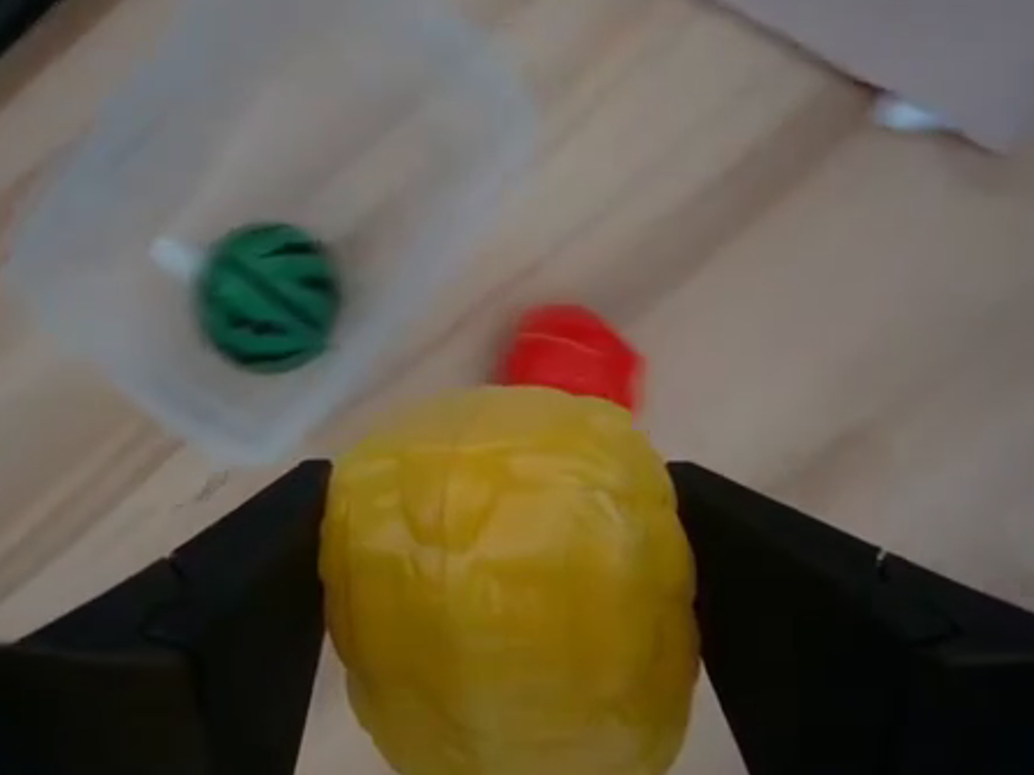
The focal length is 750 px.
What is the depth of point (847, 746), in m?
0.066
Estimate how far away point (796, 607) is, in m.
0.073
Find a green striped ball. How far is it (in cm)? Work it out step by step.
Location: (264, 297)
Edge pixels: (257, 226), (279, 370)
Apparent size = sqrt((279 - 257)**2 + (370 - 226)**2) = 146 px
True size ~ 5.7 cm
Distance from the camera = focal length * true size / apparent size = 750 * 5.7 / 146 = 29.3 cm
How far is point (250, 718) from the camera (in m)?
0.071
